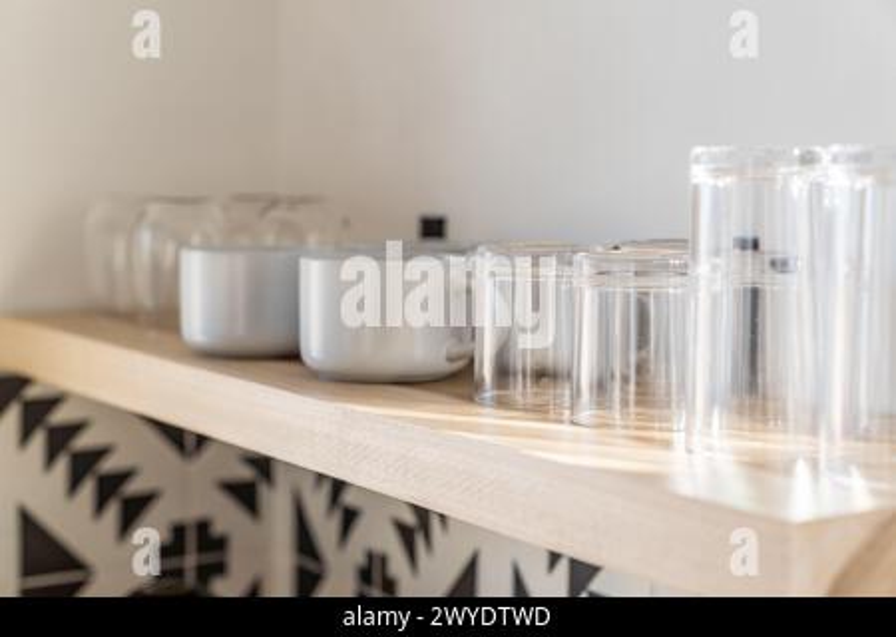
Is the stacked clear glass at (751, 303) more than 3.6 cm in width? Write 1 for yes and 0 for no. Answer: 1
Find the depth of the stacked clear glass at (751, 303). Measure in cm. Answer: about 101.2 cm
